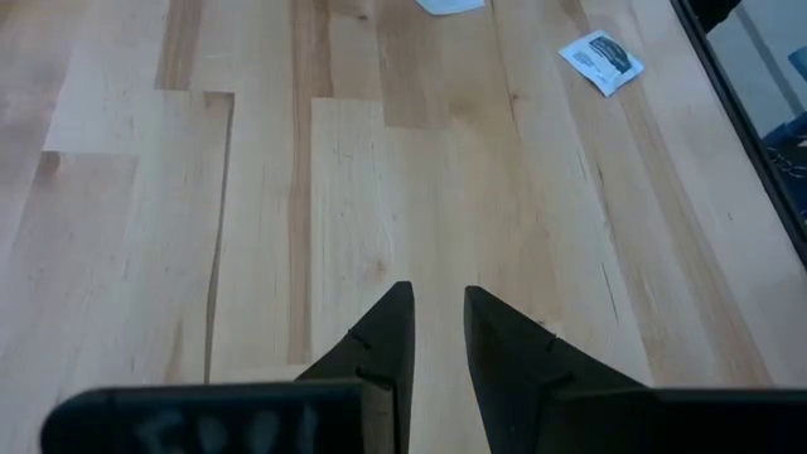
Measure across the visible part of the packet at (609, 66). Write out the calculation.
True size ≈ 5.1 cm
Endpoints: (578, 39), (627, 82)
Size in pixels = √((627 - 578)² + (82 - 39)²) = 65 px
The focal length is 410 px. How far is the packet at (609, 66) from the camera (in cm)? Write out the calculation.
Depth = focal length · true size / size in pixels = 410 · 5.1 / 65 = 32.2 cm
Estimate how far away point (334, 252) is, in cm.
20.9
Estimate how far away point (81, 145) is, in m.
0.206
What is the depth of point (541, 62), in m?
0.299
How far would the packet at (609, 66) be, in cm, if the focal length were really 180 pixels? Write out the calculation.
Depth = focal length · true size / size in pixels = 180 · 5.1 / 65 = 14.1 cm
